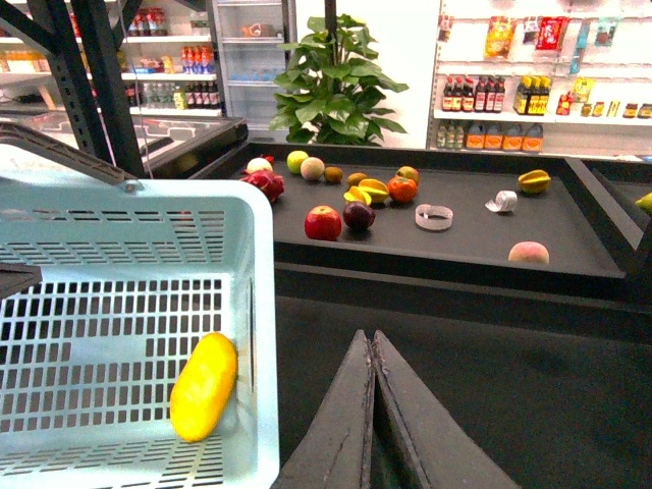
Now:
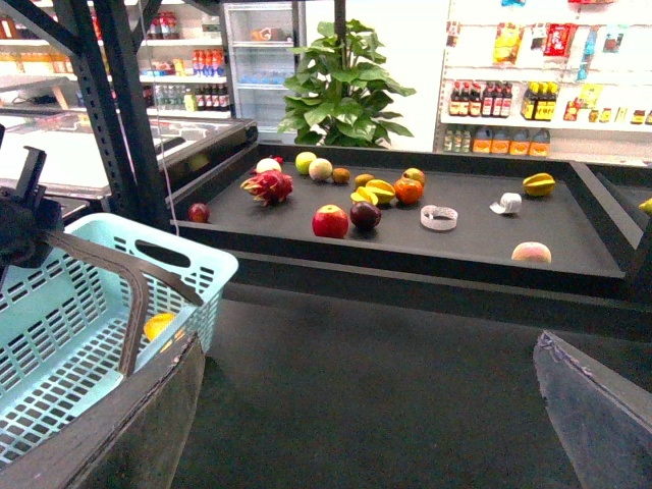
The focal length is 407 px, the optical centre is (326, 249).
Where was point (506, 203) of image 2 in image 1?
[502, 201]
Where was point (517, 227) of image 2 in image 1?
[512, 226]
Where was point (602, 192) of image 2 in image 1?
[598, 188]
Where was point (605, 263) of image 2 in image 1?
[604, 262]
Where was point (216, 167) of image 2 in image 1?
[205, 168]
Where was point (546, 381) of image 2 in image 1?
on the gripper
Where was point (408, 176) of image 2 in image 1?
[401, 175]
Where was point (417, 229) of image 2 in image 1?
[411, 229]
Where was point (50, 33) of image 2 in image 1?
[24, 31]
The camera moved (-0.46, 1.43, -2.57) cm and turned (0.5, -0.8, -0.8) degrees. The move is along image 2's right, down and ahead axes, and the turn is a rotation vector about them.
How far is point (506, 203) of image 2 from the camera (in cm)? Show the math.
In image 1: (502, 201)
Lens distortion: small
Corrected for the turn = (502, 201) rotated by (-0.5, 0.8, 0.8) degrees = (509, 207)
Disparity in y = 207 - 203 = 4 px, too small to triangulate
Depth ~ 116.1 cm
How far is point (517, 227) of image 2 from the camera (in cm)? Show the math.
In image 1: (512, 226)
Lens distortion: small
Corrected for the turn = (512, 226) rotated by (-0.5, 0.8, 0.8) degrees = (519, 232)
Disparity in y = 232 - 227 = 5 px, too small to triangulate
Depth ~ 109.5 cm
